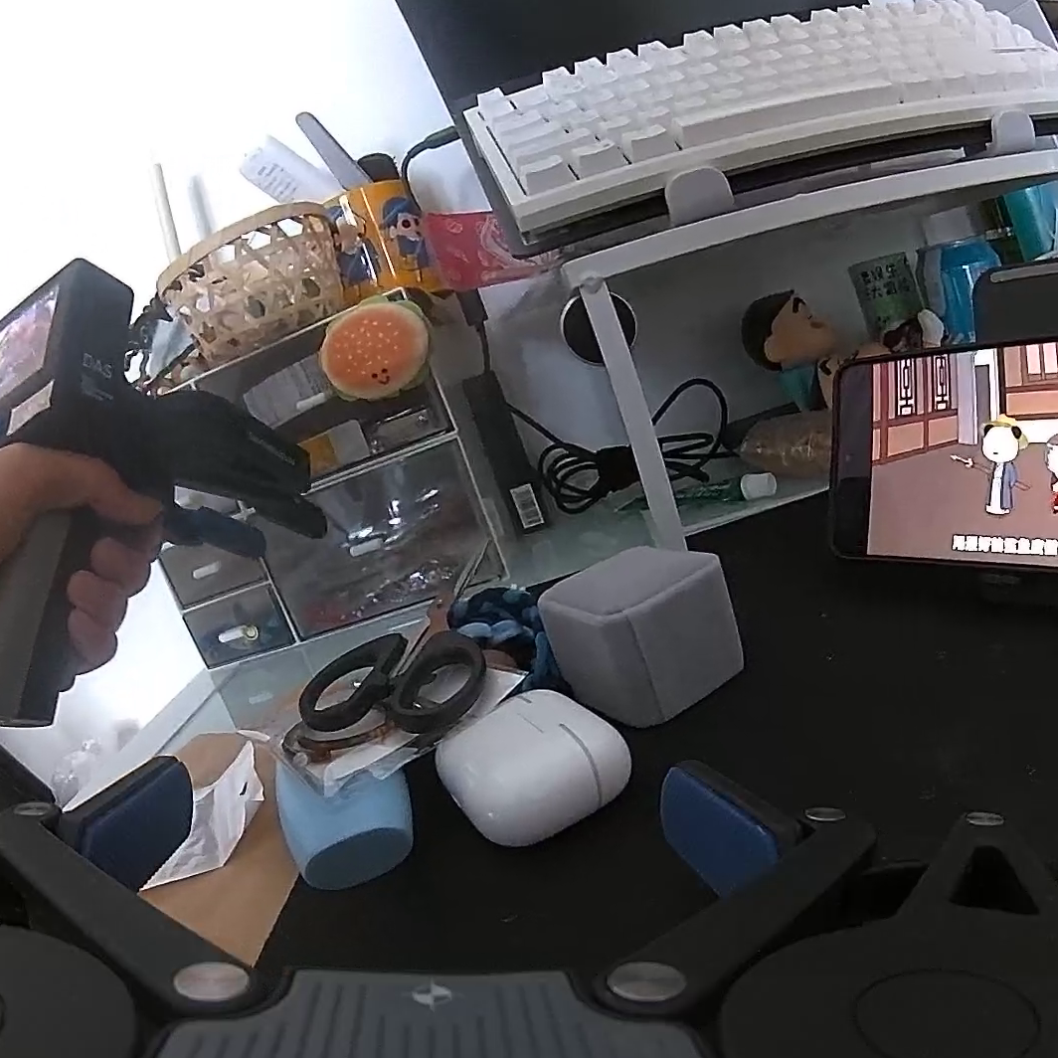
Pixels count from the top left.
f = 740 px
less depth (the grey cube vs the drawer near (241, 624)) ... grey cube
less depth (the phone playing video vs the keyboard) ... phone playing video
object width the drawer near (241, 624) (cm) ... 4.4
